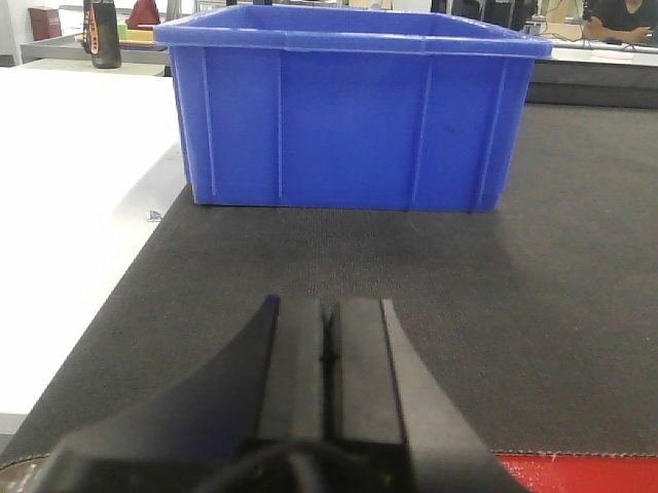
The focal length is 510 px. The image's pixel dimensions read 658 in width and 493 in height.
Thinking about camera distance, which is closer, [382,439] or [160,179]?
[382,439]

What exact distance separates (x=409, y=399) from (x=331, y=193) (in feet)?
1.40

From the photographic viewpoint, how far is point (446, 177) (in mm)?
498

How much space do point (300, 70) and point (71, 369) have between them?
29.4 centimetres

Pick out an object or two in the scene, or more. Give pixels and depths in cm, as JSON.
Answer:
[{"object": "blue bin", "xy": [355, 114], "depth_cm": 46.6}]

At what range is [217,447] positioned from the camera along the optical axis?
2.46 inches

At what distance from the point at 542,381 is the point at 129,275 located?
295 millimetres

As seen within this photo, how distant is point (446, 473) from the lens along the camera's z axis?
6.7 centimetres

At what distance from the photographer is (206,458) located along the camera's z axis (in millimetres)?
60

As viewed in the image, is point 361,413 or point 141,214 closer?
point 361,413

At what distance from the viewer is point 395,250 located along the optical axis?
44.0 cm

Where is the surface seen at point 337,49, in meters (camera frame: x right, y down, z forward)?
(0.018, -0.148, 0.430)

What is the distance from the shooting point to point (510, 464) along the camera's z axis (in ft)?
0.81

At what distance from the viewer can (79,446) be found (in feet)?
0.20

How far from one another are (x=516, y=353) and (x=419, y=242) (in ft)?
0.50

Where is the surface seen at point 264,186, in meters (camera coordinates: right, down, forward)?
(-0.051, -0.037, 0.501)

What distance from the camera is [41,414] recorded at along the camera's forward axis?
263mm

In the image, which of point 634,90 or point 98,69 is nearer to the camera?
point 634,90
